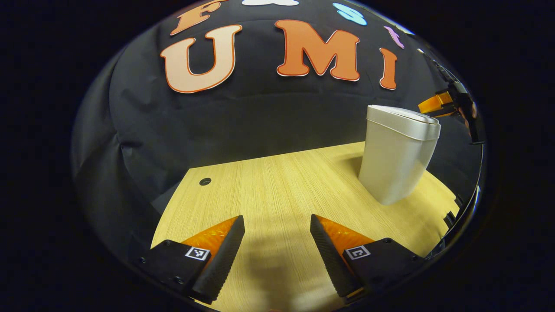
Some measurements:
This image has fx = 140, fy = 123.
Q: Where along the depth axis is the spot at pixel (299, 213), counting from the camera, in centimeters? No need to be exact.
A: Approx. 36 cm.
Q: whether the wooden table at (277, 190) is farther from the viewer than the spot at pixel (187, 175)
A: No.
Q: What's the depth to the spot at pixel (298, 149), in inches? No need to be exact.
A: Approx. 24 in.
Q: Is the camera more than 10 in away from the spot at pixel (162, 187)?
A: Yes.
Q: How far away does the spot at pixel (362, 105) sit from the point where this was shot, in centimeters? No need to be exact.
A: Approx. 50 cm.
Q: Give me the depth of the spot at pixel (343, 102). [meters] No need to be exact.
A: Approx. 0.48 m.
